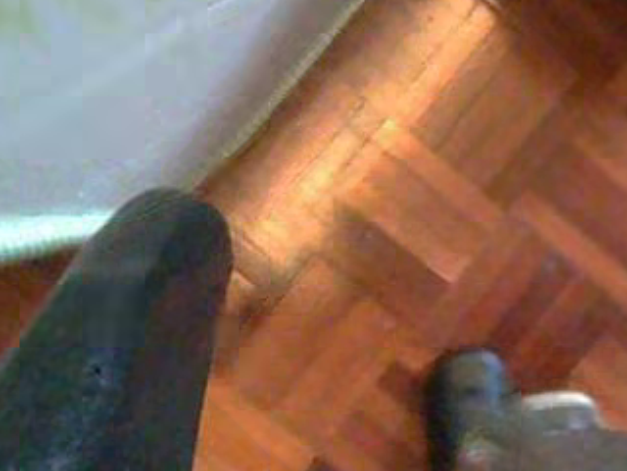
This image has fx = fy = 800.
At what distance from the camera does the parquet floor at (514, 154) appear? Answer in a sentence. -> From the lens, the parquet floor at (514, 154) is about 62.6 cm away.
What depth does the camera see pixel (302, 297) at? Answer in a sentence. -> The scene depth at pixel (302, 297) is 63.6 cm.
Tell me the distance from the viewpoint to pixel (531, 291). Answer in a sentence. -> From the viewpoint of this photo, pixel (531, 291) is 62.7 cm away.
Work out how far pixel (375, 438) is from the camera's viewpoint. Answer in a sentence. -> The image puts pixel (375, 438) at a depth of 63.3 cm.
For this image, is pixel (498, 307) less than 40 cm away from the camera? -> no
